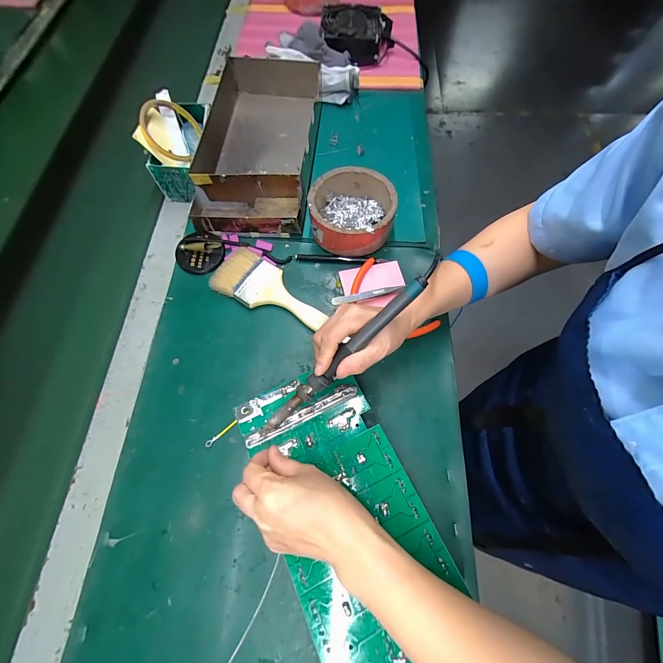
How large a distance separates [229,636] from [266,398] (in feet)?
0.726

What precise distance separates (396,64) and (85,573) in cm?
92.8

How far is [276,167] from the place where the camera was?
0.500 m

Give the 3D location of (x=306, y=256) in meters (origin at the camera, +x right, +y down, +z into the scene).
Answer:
(-0.037, -0.110, 0.446)

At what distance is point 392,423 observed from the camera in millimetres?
365

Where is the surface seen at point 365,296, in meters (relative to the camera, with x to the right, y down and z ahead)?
(0.045, -0.047, 0.404)

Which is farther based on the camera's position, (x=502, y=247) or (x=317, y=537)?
(x=502, y=247)

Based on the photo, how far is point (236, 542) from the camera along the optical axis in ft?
1.052

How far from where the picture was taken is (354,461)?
0.973 feet

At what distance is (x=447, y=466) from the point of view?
1.121ft

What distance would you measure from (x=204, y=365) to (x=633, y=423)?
0.401m

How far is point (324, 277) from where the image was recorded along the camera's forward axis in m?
0.441

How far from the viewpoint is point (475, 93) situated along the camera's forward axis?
1.885 meters

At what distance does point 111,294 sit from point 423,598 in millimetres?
663

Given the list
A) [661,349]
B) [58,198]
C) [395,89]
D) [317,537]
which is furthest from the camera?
[395,89]

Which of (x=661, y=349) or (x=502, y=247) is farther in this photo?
(x=502, y=247)

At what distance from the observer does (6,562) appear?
17.47 inches

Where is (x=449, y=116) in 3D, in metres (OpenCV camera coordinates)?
(0.679, -1.234, 1.746)

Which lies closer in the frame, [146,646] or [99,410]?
[146,646]

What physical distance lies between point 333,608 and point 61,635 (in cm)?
26.9

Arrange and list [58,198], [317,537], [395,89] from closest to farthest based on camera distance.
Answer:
[317,537], [58,198], [395,89]

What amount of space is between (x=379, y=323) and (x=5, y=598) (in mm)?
644

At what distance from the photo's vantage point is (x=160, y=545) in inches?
12.54
